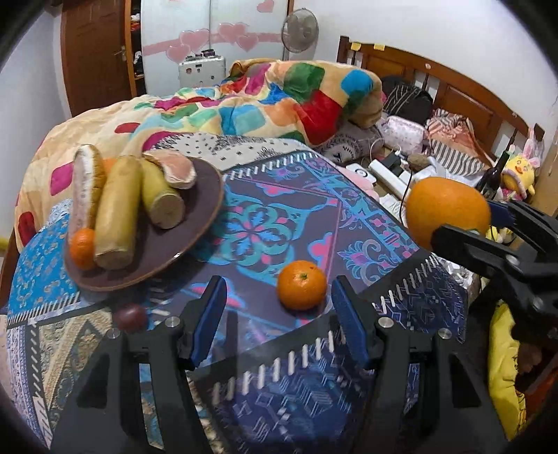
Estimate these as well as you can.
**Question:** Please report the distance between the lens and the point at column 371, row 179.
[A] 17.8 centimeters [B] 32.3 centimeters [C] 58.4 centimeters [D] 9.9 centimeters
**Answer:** C

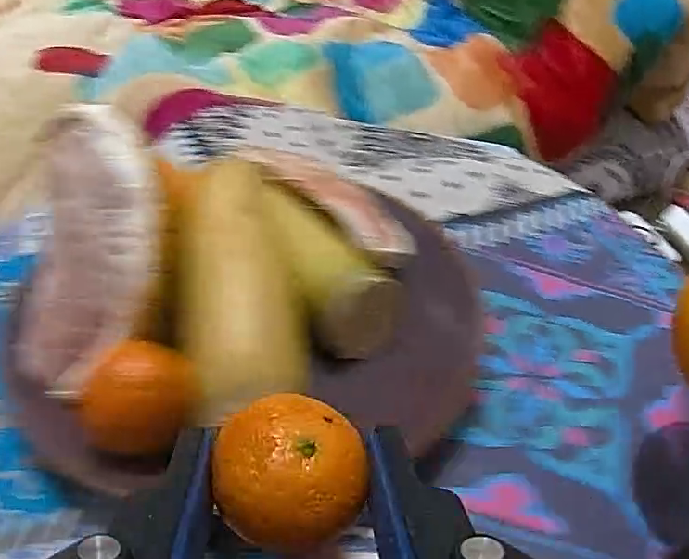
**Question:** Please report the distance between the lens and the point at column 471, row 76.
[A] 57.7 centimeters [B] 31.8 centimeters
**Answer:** A

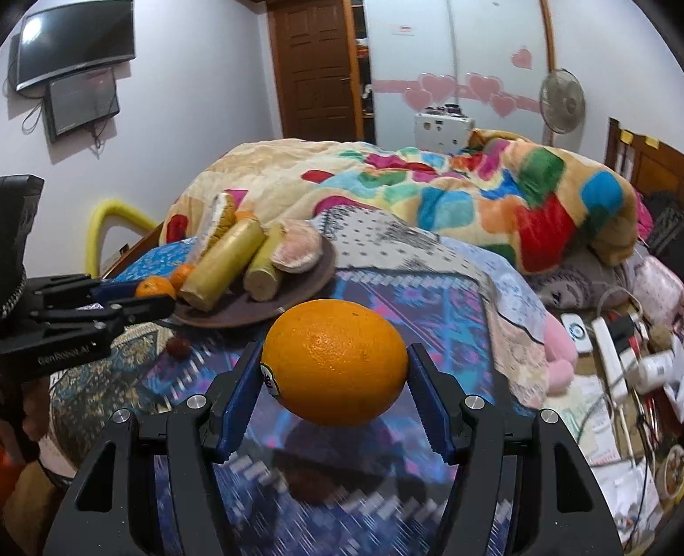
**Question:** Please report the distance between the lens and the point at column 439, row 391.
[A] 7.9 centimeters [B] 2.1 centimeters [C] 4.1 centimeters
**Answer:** A

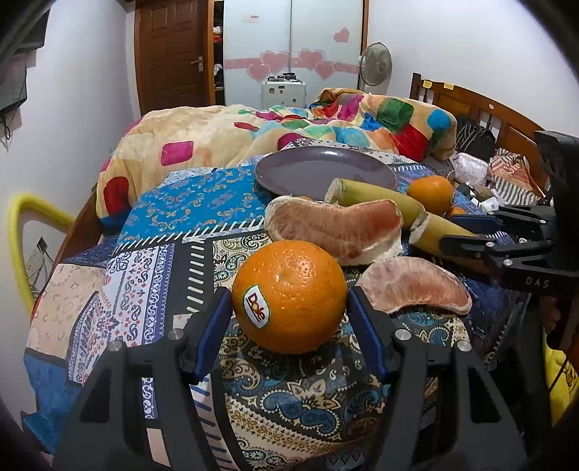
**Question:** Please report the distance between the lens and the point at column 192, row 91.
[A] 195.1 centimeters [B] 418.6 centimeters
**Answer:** A

